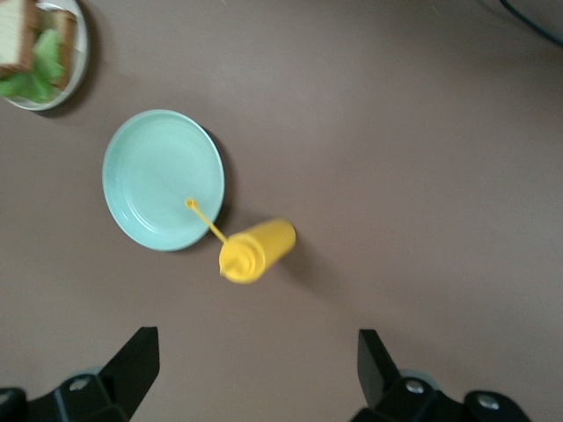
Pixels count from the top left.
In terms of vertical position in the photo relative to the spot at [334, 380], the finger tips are further up.
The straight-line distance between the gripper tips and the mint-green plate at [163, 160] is 15.6 inches.
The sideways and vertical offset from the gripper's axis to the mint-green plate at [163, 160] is 6.4 inches left and 3.8 inches up.
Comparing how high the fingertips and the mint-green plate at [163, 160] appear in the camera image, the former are lower.
